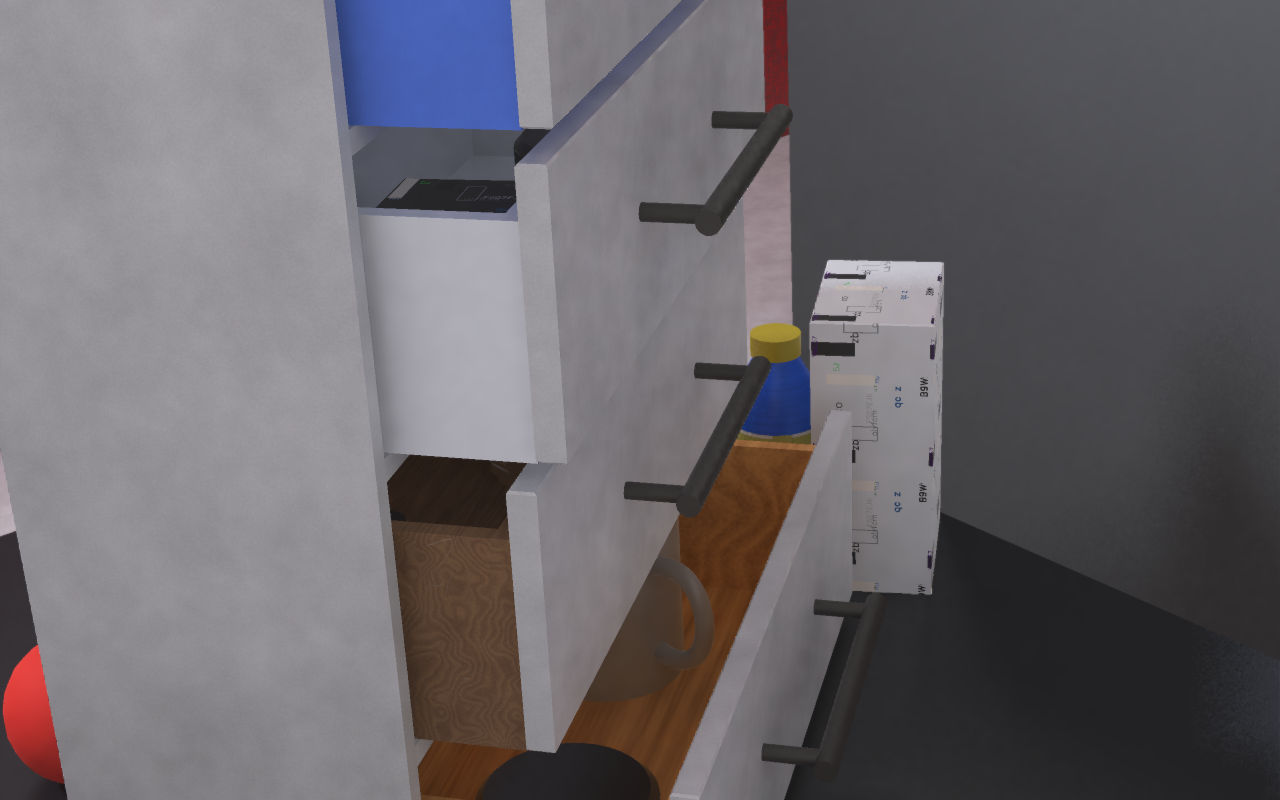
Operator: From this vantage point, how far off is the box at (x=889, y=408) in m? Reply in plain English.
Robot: 1.127 m from the camera.
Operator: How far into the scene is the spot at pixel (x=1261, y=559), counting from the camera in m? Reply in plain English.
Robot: I'd say 1.409 m.
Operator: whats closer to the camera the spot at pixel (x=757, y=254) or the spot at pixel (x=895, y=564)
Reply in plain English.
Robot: That's the spot at pixel (x=895, y=564).
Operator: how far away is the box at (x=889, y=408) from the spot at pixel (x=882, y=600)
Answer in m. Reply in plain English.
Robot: It's about 0.142 m.
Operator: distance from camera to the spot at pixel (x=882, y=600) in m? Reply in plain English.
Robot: It's 1.024 m away.
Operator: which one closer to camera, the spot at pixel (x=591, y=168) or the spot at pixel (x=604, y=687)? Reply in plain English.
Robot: The spot at pixel (x=591, y=168) is the nearer one.
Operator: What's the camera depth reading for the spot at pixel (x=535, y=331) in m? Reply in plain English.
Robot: Close to 0.722 m.
